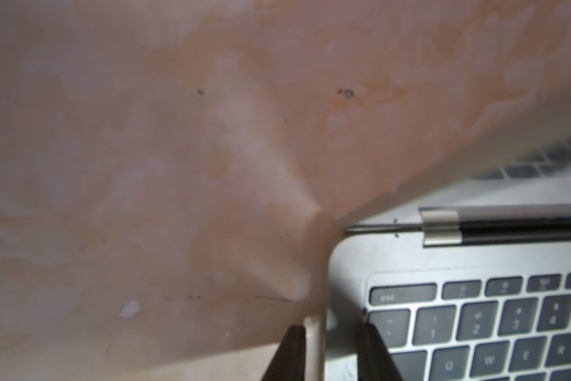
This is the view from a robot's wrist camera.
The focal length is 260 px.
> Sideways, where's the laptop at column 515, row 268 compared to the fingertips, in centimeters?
My estimate is 7.4 centimeters to the right.
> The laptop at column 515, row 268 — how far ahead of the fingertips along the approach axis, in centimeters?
Looks like 1.5 centimeters.
